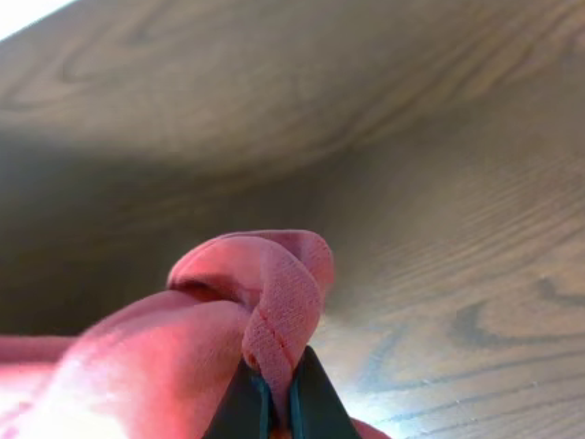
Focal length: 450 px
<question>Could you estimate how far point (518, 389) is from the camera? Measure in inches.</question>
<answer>14.8 inches</answer>
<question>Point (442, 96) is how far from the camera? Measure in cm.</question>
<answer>44.1 centimetres</answer>
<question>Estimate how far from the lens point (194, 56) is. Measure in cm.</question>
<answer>51.2 centimetres</answer>
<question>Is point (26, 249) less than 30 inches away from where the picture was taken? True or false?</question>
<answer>true</answer>
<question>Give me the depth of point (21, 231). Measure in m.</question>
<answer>0.514 metres</answer>
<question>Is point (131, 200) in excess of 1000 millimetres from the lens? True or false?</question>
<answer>false</answer>
